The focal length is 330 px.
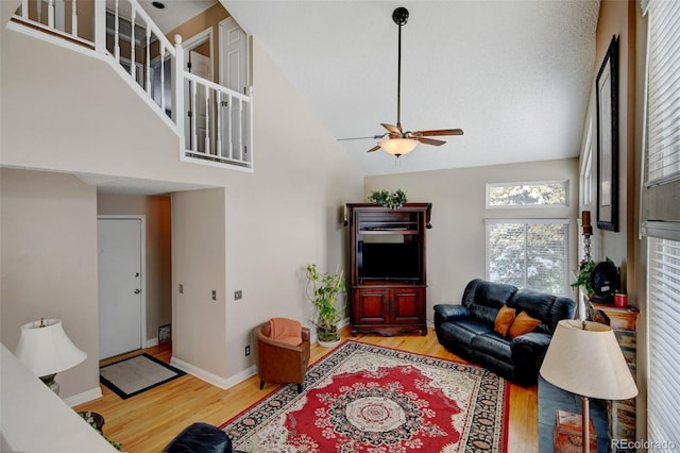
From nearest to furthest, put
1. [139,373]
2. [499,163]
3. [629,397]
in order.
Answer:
1. [629,397]
2. [139,373]
3. [499,163]

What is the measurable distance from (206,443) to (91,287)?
280cm

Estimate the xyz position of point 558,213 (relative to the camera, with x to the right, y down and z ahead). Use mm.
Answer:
(3348, -204, 5051)

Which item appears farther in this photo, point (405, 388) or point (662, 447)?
point (405, 388)

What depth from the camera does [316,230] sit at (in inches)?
211

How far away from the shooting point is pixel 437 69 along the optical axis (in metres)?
3.97

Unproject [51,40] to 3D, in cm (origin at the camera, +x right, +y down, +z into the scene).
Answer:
(-203, -130, 231)

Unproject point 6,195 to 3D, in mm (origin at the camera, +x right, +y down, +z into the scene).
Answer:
(-3170, -298, 3135)

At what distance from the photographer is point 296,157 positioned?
4.91 metres

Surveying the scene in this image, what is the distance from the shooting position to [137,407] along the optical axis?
3512 millimetres

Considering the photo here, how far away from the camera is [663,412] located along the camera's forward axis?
1.58 m

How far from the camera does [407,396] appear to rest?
369 cm

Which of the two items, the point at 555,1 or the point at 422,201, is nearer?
the point at 555,1

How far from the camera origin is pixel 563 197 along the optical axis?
5094 mm

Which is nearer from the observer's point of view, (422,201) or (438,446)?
(438,446)

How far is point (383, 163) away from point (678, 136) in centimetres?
486

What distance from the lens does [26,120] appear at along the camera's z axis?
227 cm

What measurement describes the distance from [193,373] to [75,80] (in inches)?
138

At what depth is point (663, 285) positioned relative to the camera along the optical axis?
5.40 ft

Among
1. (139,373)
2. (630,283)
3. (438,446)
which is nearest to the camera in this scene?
(630,283)

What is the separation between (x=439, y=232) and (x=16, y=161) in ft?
18.1

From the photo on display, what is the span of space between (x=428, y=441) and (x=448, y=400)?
774mm

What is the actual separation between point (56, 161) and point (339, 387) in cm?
348
